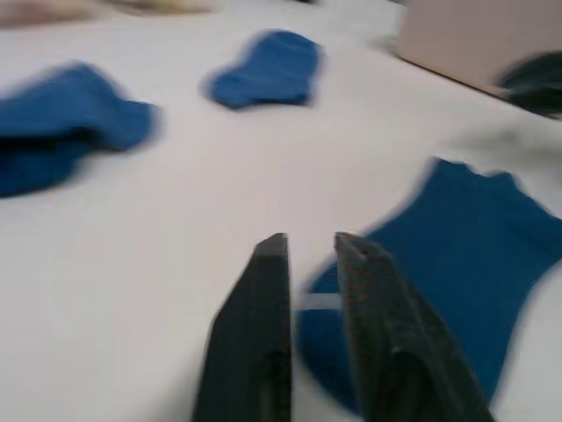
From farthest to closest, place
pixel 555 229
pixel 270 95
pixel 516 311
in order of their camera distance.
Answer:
pixel 270 95
pixel 555 229
pixel 516 311

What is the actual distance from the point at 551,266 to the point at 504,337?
68mm

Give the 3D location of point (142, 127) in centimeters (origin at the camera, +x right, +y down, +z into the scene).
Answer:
(-8.7, -5.2, 21.8)

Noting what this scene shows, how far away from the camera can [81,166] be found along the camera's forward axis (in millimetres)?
189

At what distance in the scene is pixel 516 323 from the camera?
0.480ft

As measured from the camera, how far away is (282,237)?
89 mm

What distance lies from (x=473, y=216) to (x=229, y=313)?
0.182 m

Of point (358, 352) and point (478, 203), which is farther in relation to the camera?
point (478, 203)

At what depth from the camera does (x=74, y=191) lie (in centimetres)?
17.4

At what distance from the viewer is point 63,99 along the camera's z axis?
182mm

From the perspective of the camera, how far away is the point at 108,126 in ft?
0.626

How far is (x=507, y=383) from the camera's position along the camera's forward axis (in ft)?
0.409

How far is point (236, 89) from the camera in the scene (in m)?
0.271

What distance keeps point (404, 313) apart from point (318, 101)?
254 millimetres

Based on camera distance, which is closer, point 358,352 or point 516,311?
point 358,352

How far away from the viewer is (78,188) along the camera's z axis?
0.576ft

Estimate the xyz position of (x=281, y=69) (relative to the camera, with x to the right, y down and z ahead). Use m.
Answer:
(0.001, -0.127, 0.312)

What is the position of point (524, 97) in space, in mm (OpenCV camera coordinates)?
(160, -74, 223)

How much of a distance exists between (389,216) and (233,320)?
145 mm

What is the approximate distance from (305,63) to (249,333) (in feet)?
1.046

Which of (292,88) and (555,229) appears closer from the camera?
(555,229)

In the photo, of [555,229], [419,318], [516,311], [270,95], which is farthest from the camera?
[270,95]
